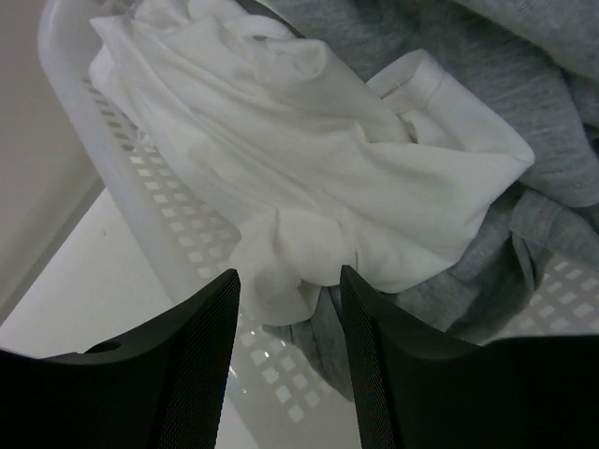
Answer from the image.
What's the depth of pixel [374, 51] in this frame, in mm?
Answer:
137 mm.
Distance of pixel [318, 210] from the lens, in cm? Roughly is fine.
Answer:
18 cm.
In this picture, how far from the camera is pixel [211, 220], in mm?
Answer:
216 mm.
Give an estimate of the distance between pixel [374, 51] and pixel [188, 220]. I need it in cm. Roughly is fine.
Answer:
13 cm.
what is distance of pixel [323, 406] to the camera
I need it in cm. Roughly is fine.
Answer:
18 cm.
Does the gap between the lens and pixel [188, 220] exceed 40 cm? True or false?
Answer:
False.
